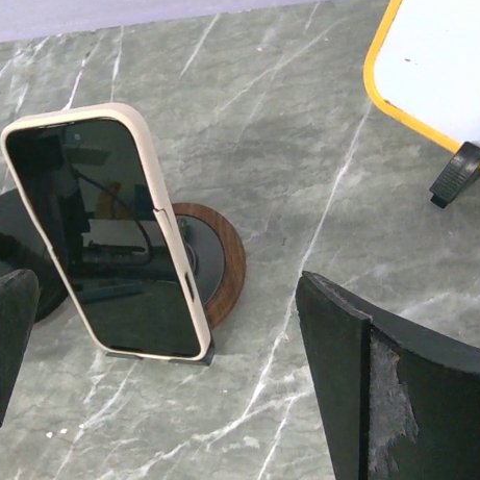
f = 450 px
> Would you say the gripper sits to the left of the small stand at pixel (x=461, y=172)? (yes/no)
yes
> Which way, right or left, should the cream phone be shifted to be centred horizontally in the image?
right
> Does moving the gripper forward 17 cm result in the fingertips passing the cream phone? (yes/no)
yes
